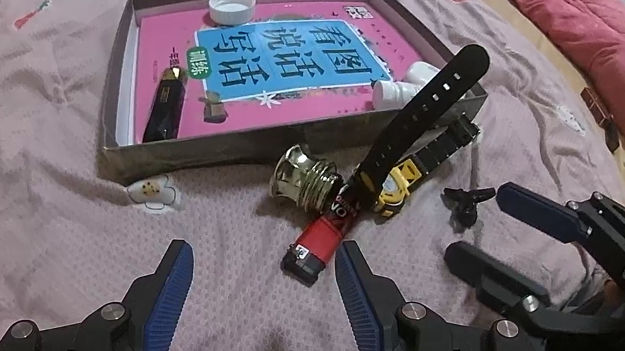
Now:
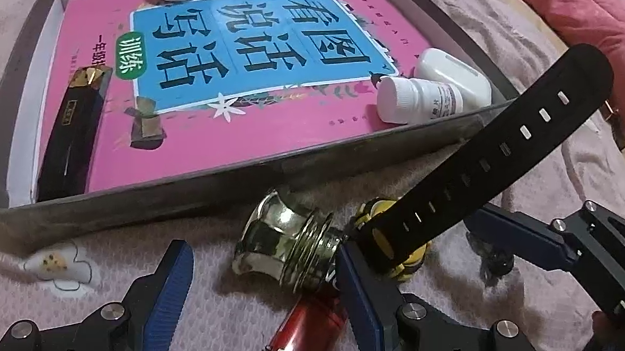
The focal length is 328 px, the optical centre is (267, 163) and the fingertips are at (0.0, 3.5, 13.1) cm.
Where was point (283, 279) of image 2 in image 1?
[299, 201]
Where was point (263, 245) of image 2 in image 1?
[287, 176]
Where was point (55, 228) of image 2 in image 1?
[156, 164]
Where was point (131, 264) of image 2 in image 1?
[201, 193]
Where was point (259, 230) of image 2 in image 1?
[285, 166]
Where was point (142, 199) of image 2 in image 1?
[215, 146]
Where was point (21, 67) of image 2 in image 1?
[118, 65]
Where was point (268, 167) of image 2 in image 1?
[294, 129]
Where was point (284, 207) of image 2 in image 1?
[302, 153]
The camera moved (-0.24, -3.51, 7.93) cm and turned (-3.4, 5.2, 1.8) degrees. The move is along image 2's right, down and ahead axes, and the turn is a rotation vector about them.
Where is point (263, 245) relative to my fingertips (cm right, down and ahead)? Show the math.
Same point in image 1: (287, 176)
Lens distortion: small
With the camera's turn undone = (287, 176) rotated by (3.4, -5.2, -1.8) degrees = (257, 156)
Parallax in y = 156 − 245 = -89 px
Pixels from centre = 156 − 163 = -7 px
Depth = (focal length × move down − pixels from centre × move ahead) ÷ parallax = (328 × (-3.51) − (-7) × 7.93) ÷ (-89) = (-1151.28 − (-55.51)) ÷ (-89) = -1095.77 ÷ (-89) = 12.3 cm
Right of the camera = (x − centre x) × depth ÷ focal length = (263 − 267) × 12.3 ÷ 328 = -0.2 cm
Down from the camera = (y − centre y) × depth ÷ focal length = (245 − 163) × 12.3 ÷ 328 = 3.1 cm
Offset = (right, down, depth) − fingertips = (-0.2, 3.1, 12.3) − (0.0, 3.5, 13.1) = (-0.2, -0.4, -0.8) cm
Would the fingertips close on that exact spot? yes
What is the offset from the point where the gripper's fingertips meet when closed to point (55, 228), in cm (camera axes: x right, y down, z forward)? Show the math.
Same point in image 1: (156, 164)
Lens distortion: too large to triangulate
Estimated depth ≈ 11.1 cm
Right of the camera ≈ -8.6 cm
Down from the camera ≈ 2.7 cm
Offset = (right, down, depth) − fingertips = (-8.6, 2.7, 11.1) − (0.0, 3.5, 13.1) = (-8.6, -0.8, -2.0) cm
Would the fingertips close on that exact spot? no
